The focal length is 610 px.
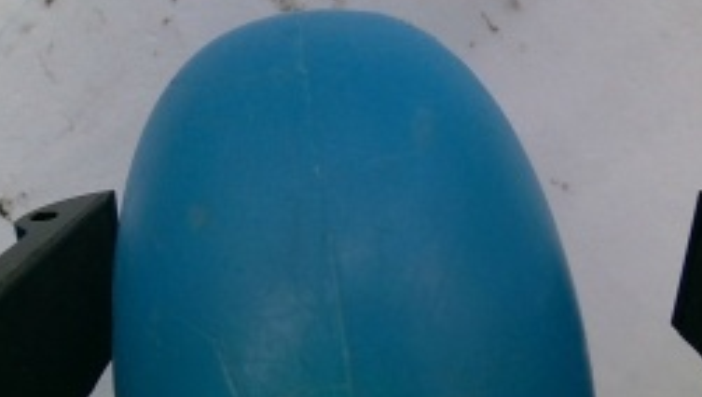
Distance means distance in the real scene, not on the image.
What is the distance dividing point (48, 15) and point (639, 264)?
23.2 cm

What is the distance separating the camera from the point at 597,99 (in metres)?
0.219

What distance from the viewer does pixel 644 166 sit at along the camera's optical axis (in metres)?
0.226

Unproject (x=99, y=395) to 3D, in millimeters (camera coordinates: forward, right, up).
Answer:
(233, -98, -77)

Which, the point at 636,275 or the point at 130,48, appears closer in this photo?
the point at 130,48

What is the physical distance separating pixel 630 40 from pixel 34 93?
21.0cm

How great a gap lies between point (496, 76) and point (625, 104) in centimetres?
4.9

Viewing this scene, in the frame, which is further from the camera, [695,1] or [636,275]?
[636,275]

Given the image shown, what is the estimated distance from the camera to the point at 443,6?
210 millimetres

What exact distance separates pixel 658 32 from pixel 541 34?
0.139 feet

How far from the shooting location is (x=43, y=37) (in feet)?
0.674

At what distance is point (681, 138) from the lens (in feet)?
0.735

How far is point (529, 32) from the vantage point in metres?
0.213

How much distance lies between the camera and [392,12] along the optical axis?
20.9 centimetres

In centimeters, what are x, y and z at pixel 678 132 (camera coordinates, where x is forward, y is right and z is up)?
(22.4, 12.1, 2.4)

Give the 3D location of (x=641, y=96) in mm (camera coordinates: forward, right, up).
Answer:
(220, 105, 37)

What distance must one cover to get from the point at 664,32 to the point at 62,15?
0.209 m

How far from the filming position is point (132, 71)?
0.209m

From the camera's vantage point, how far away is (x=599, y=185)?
0.227 meters

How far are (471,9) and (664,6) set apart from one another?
2.70 inches
